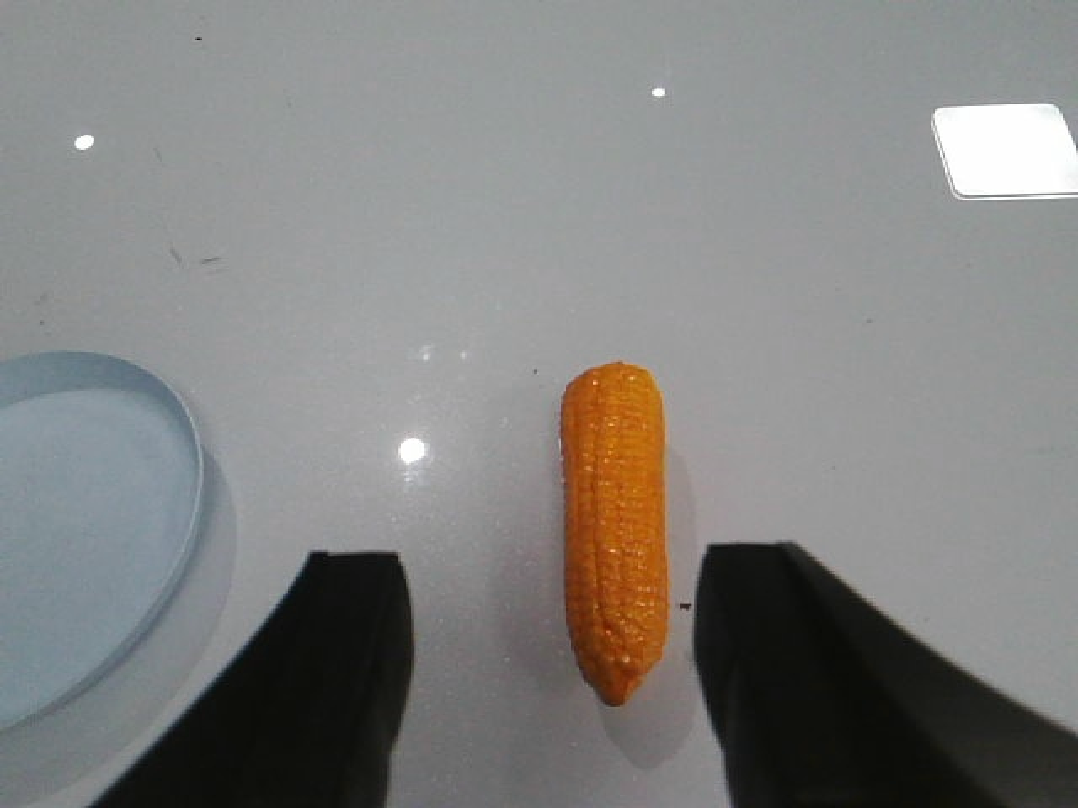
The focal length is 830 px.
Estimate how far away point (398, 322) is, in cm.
42.7
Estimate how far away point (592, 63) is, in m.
0.534
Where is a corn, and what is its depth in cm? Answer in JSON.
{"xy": [612, 404], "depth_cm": 33.3}
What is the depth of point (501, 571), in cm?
34.6
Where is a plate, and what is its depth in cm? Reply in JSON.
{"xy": [98, 441], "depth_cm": 40.0}
